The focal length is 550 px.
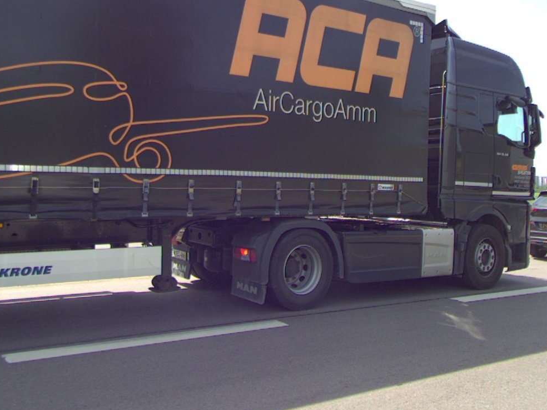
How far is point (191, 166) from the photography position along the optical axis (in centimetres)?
577

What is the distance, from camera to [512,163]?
927cm

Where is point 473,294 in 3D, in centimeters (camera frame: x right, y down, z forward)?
(283, 122, 816)

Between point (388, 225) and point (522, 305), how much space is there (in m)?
2.00

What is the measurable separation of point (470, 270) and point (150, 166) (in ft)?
18.0

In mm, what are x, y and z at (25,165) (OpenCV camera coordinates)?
(-2232, -342, 4735)

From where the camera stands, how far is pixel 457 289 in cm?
838

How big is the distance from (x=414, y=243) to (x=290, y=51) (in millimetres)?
3300

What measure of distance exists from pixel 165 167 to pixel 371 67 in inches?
126

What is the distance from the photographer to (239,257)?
254 inches

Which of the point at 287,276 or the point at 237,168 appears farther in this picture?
the point at 287,276

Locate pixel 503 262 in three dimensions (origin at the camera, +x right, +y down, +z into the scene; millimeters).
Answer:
(3708, 889, 9323)

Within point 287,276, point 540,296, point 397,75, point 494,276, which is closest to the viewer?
point 287,276

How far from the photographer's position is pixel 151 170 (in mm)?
5477

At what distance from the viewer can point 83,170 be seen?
16.6 ft

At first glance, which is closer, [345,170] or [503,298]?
[345,170]

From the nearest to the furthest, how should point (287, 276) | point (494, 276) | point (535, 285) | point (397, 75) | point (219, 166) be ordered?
point (219, 166) < point (287, 276) < point (397, 75) < point (535, 285) < point (494, 276)

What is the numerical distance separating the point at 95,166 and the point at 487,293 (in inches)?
233

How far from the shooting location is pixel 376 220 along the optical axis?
908 centimetres

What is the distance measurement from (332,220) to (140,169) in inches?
172

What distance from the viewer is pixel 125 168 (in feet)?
17.5

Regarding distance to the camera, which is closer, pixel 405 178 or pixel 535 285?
pixel 405 178

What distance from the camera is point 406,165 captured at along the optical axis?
25.3ft
